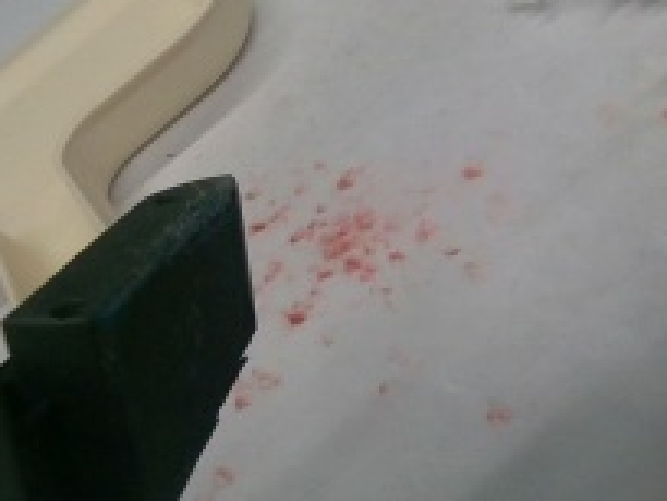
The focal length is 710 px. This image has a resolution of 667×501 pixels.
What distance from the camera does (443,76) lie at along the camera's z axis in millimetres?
181

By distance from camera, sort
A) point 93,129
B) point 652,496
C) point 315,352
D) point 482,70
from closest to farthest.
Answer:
point 652,496 → point 315,352 → point 482,70 → point 93,129

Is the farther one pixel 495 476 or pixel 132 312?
pixel 495 476

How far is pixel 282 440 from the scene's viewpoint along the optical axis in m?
0.145

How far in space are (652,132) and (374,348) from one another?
0.075 metres

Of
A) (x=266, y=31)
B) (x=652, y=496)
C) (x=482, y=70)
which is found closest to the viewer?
(x=652, y=496)

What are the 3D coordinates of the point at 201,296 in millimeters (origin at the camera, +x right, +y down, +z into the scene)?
(-16, 6, 93)

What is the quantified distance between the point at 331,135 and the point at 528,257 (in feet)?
0.224

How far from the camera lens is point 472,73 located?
0.580 feet

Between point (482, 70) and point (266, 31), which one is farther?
point (266, 31)

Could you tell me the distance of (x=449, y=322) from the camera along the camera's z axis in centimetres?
14.2

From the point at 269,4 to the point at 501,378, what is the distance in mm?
154

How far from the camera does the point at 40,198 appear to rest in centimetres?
22.6

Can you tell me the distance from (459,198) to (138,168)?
0.330ft

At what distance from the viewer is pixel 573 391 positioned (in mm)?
122

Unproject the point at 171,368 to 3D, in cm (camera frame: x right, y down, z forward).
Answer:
(-1.8, 1.3, 8.6)

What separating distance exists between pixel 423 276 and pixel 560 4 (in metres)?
0.083

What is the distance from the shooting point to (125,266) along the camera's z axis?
0.084 metres

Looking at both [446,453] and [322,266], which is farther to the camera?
[322,266]

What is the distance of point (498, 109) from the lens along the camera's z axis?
0.546ft

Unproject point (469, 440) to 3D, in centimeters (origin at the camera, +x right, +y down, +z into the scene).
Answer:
(2.5, 3.5, 12.7)

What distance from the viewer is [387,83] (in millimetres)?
189

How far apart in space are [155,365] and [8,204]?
0.554 feet
